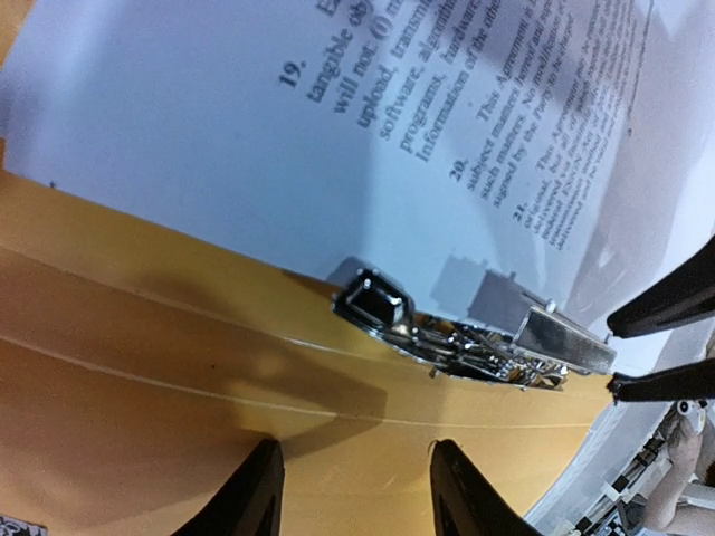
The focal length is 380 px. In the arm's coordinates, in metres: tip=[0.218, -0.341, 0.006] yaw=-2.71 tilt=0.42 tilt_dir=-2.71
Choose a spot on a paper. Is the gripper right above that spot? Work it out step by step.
Paper: pixel (442, 144)
Where the gripper would land: (340, 431)
Error right in the image ≈ 0.017 m
Error up in the image ≈ 0.078 m
Image right, in the arm's axes = (cos(yaw), sin(yaw)) = (cos(-2.71), sin(-2.71)) = (-0.908, -0.418)
Image up, in the arm's axes = (-sin(yaw), cos(yaw)) = (0.418, -0.908)
Move = error right * image right + error up * image up = 0.017 * (-0.908, -0.418) + 0.078 * (0.418, -0.908) = (0.017, -0.078) m
Target = tip + move = (0.218, -0.341) + (0.017, -0.078) = (0.235, -0.419) m
Length of the move = sqrt(0.017^2 + (-0.078)^2) = 0.080 m
Lined up (within 0.02 m)? 0.080 >= 0.02, so no
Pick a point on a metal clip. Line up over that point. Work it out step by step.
Metal clip: pixel (375, 302)
Where the gripper would land: (340, 431)
Error right in the image ≈ 0.002 m
Error up in the image ≈ 0.052 m
Image right, in the arm's axes = (cos(yaw), sin(yaw)) = (cos(-2.71), sin(-2.71)) = (-0.908, -0.418)
Image up, in the arm's axes = (-sin(yaw), cos(yaw)) = (0.418, -0.908)
Move = error right * image right + error up * image up = 0.002 * (-0.908, -0.418) + 0.052 * (0.418, -0.908) = (0.020, -0.048) m
Target = tip + move = (0.218, -0.341) + (0.020, -0.048) = (0.238, -0.389) m
Length of the move = sqrt(0.020^2 + (-0.048)^2) = 0.052 m
Lined up to begin with (within 0.02 m)? 0.052 >= 0.02, so no
